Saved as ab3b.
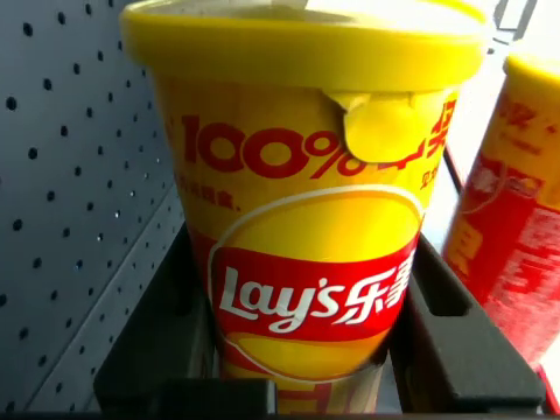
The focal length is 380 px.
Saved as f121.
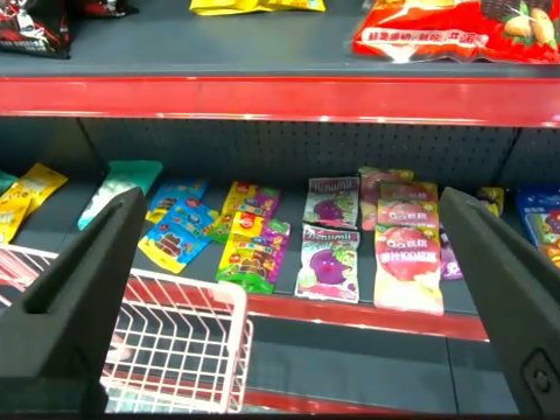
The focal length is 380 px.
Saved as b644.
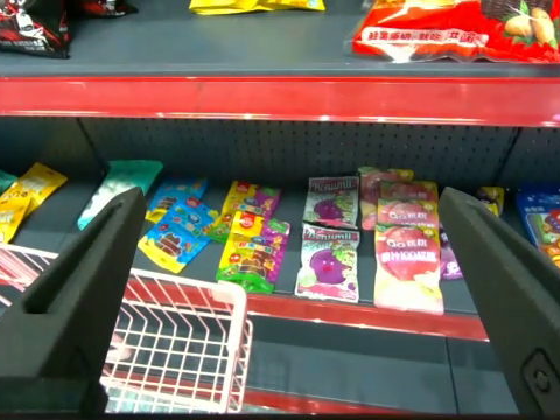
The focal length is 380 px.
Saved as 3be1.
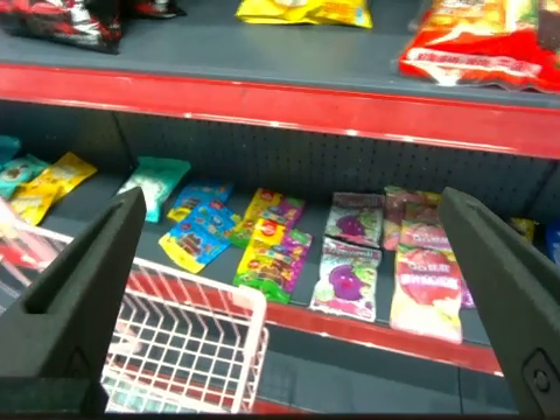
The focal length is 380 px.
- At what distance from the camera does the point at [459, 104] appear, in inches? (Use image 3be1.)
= 13.3
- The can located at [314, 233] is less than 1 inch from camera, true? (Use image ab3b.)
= No.
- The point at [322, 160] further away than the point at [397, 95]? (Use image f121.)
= Yes.
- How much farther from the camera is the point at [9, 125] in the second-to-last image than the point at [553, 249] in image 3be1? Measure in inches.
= 7.5
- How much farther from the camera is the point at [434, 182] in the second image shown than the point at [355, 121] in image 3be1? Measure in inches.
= 17.9
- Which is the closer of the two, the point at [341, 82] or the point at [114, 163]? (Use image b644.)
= point at [341, 82]
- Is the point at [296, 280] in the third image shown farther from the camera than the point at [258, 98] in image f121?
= Yes.
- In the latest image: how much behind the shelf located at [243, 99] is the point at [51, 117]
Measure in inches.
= 21.4
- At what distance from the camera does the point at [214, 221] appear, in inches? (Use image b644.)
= 31.2
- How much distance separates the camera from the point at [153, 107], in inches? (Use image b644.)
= 15.3
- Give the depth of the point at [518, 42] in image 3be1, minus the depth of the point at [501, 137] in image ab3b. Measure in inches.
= 6.7
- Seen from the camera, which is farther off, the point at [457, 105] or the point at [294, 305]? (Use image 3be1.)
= point at [294, 305]
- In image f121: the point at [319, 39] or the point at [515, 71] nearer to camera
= point at [515, 71]
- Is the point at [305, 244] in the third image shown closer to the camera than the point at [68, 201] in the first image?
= No.
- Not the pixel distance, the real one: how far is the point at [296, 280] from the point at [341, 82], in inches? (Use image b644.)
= 16.0
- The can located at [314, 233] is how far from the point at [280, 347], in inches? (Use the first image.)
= 1.2
